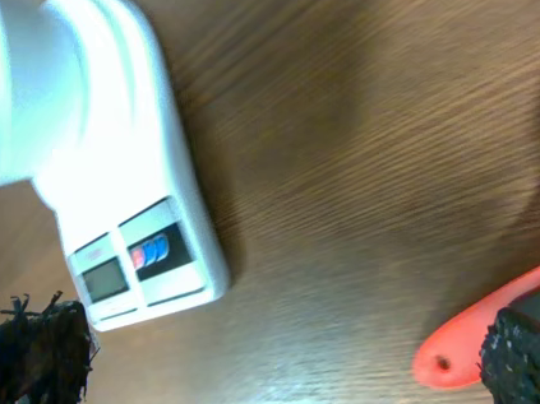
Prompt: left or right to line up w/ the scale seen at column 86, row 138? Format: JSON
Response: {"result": "left"}

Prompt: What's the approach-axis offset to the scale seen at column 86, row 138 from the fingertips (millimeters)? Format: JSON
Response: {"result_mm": 160}

